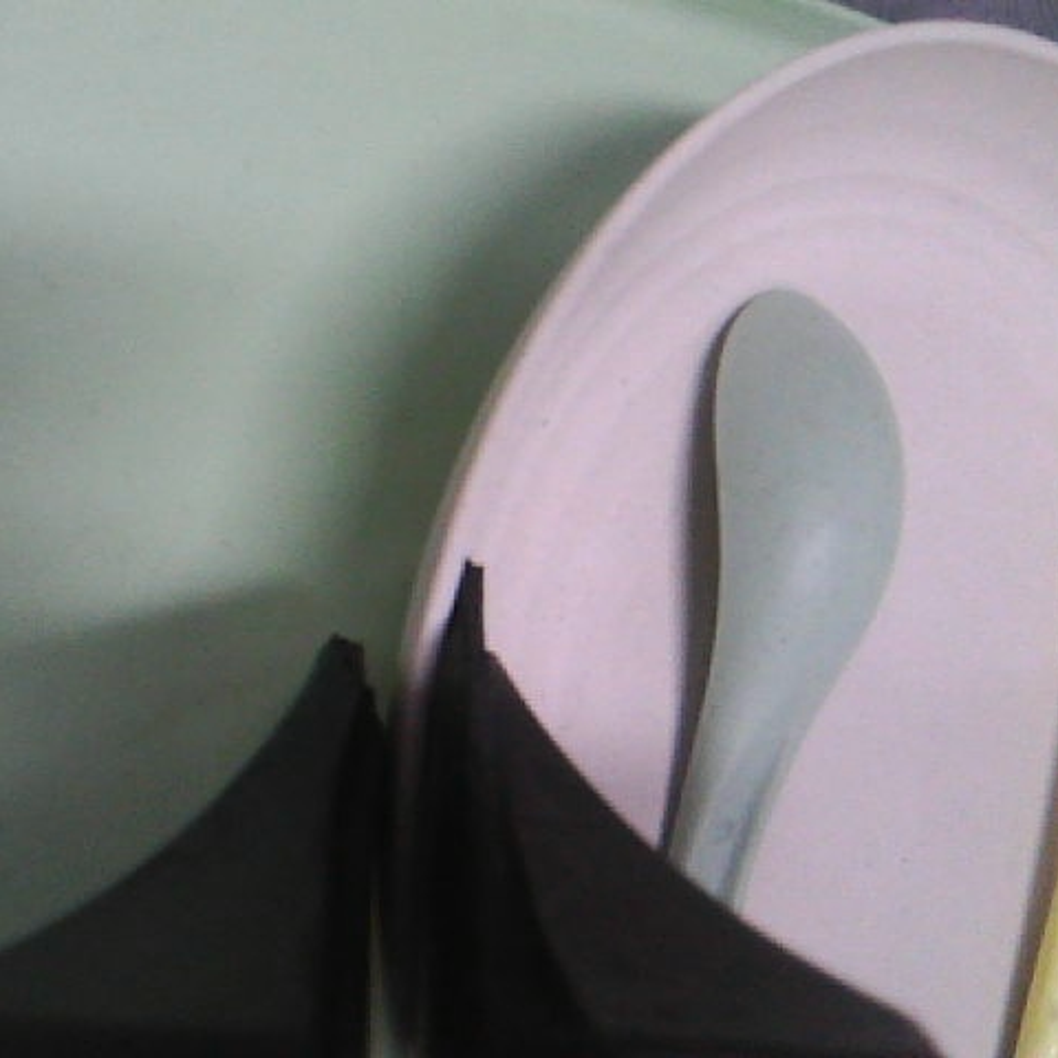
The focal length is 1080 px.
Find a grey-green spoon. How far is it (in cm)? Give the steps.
Position in the image: (794, 532)
Edges: (771, 810), (822, 306)
Span in pixels = √((822 - 771)² + (810 - 306)²) = 507 px
Actual span ≈ 8.6 cm
Depth = focal length · actual span / span in pixels = 1080 · 8.6 / 507 = 18.3 cm
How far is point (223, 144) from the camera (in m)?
0.159
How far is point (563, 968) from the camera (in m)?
0.064
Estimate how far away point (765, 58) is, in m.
0.242
